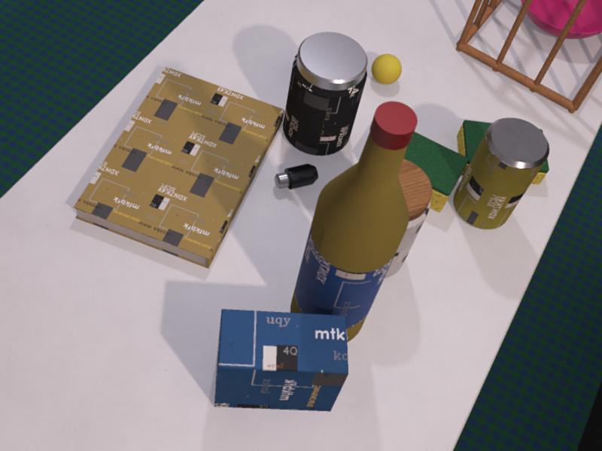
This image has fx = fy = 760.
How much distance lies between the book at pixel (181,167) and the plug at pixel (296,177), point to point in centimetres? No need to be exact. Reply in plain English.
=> Looks like 12 cm.
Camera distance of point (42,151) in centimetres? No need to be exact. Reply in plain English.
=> Roughly 187 cm from the viewpoint.
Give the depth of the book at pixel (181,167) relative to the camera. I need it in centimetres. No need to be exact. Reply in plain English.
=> Maybe 82 cm.
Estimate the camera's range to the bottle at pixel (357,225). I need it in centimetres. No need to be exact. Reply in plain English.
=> It's about 59 cm away.
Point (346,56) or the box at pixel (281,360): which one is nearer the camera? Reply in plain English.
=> The box at pixel (281,360) is closer.
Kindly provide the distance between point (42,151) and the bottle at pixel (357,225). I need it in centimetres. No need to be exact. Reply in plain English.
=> Estimated: 146 cm.
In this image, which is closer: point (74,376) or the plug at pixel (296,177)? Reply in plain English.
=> Point (74,376).
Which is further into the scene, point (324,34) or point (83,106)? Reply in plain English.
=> Point (83,106).
